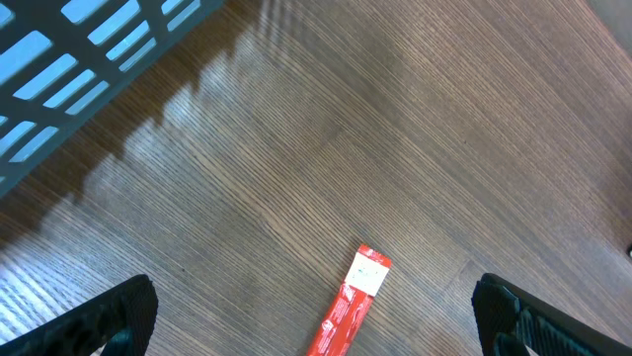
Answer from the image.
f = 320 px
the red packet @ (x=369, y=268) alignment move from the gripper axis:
right by 1.7 inches, then down by 4.1 inches
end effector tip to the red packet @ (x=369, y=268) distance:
6.7 inches
